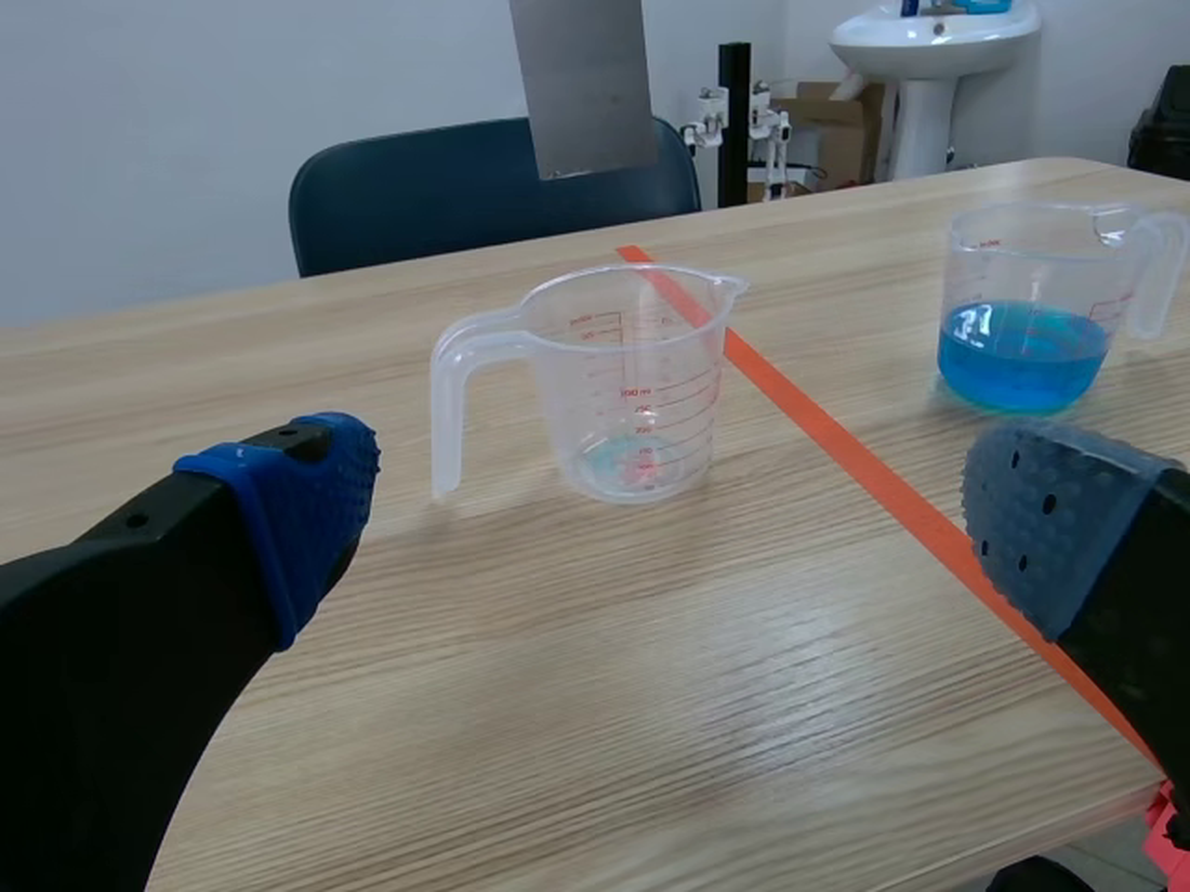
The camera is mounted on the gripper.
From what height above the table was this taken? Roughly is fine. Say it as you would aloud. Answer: twenty-one centimetres
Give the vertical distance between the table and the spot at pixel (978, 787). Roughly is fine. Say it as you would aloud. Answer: zero centimetres
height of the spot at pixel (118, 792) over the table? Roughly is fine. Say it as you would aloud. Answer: fifteen centimetres
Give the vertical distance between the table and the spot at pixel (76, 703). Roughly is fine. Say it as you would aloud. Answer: sixteen centimetres
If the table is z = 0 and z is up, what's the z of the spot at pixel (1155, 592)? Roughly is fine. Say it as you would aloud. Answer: fourteen centimetres
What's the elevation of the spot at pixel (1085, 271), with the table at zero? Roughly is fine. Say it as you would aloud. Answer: eight centimetres
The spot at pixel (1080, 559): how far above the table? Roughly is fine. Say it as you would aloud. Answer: fourteen centimetres
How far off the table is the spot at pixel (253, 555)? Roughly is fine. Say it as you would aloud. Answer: fifteen centimetres
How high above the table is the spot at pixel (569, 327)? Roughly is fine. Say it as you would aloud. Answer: seven centimetres
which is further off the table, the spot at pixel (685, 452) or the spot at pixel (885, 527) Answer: the spot at pixel (685, 452)
